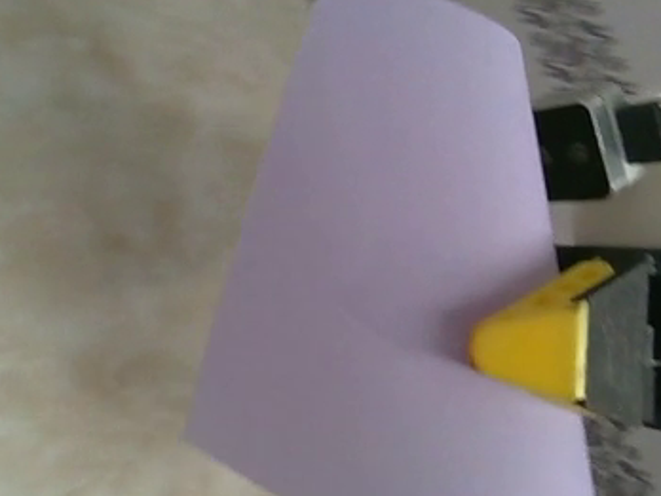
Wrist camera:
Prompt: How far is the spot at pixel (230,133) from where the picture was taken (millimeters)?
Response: 558 mm

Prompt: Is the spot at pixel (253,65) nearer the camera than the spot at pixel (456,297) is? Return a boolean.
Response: false

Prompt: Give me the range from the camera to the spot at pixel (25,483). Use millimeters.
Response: 310 mm

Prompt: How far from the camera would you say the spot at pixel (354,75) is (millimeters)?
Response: 254 mm

